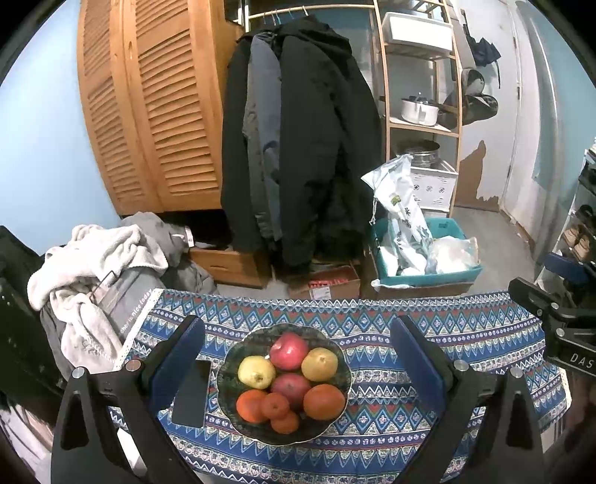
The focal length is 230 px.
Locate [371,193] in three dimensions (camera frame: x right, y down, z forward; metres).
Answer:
(0.214, -0.162, 0.610)

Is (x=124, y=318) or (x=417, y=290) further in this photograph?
(x=417, y=290)

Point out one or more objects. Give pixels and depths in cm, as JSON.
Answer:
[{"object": "blue patterned tablecloth", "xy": [391, 402], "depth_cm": 31.4}, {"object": "teal crate", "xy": [425, 253], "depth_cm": 62.9}, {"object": "black phone", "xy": [192, 395], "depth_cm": 36.2}, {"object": "dark patterned plate", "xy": [238, 354], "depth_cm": 41.5}]

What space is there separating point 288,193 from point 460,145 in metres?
0.662

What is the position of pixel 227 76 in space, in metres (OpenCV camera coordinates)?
(-0.207, -0.522, 0.513)

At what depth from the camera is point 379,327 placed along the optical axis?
433 millimetres

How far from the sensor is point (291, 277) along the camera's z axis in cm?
96.8

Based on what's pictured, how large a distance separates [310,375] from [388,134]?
74.6cm

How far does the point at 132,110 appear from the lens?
560 mm

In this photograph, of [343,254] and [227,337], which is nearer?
[227,337]

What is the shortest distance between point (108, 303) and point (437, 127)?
46.43 inches

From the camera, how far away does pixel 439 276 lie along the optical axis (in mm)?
560

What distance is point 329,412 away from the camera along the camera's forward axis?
280 mm

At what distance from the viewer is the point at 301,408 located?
318 mm

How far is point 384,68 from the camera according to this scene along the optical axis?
539 millimetres

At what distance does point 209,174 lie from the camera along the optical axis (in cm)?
71.2

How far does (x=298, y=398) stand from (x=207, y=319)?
29.5 cm
